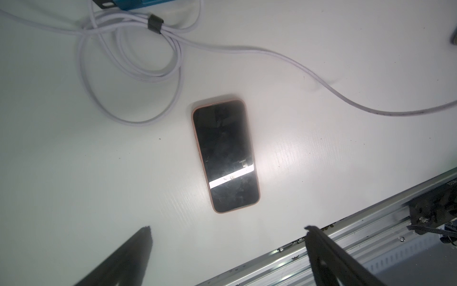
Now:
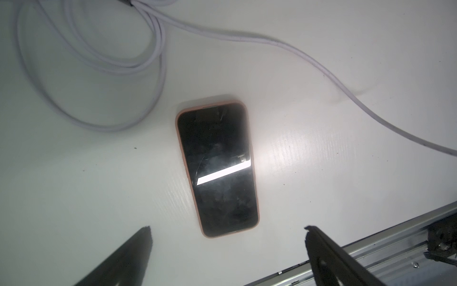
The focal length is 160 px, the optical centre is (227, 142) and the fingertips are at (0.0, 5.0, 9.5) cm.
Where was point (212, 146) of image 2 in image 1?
[220, 134]
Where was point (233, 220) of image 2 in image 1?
[238, 197]
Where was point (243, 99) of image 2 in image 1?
[242, 96]
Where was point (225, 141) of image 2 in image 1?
[230, 131]
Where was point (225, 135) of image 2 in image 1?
[230, 126]
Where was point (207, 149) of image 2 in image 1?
[216, 138]
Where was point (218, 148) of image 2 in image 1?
[224, 137]
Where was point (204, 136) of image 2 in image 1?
[213, 127]
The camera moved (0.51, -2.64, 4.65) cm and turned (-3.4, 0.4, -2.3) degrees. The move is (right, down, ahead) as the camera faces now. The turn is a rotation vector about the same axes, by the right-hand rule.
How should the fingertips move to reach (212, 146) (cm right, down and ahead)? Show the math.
Match in image 1: (220, 134)
Lens distortion: small, but non-square pixels can throw off triangulation
Depth by eye ≈ 16.8 cm
Right of the camera = (x - centre x) · depth / focal length = (212 - 227) · 16.8 / 160 = -1.6 cm
Down from the camera = (y - centre y) · depth / focal length = (146 - 142) · 16.8 / 160 = 0.4 cm
From the fingertips = (right, down, depth) - fingertips = (-1.6, 0.4, 16.8) - (0.0, 5.0, 9.5) = (-1.6, -4.6, 7.3) cm
Would the fingertips close on that exact spot? no
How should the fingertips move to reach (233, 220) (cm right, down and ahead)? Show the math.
Match in image 1: (238, 197)
Lens distortion: small
Without the rotation = (238, 197) rotated by (3.4, -0.4, 2.3) degrees = (235, 187)
Disparity in y = 187 - 220 = -33 px
Pixels from centre = 187 - 142 = 45 px
Depth = (focal length · move down - pixels from centre · move ahead) / disparity = (160 · (-2.64) - 45 · 4.65) / (-33) = (-422.4 - 209.25) / (-33) = -631.65 / (-33) = 19.1 cm
Right of the camera ≈ 0.6 cm
Down from the camera ≈ 8.8 cm
From the fingertips = (right, down, depth) - fingertips = (0.6, 8.8, 19.1) - (0.0, 5.0, 9.5) = (0.6, 3.8, 9.6) cm
Would the fingertips close on that exact spot? no
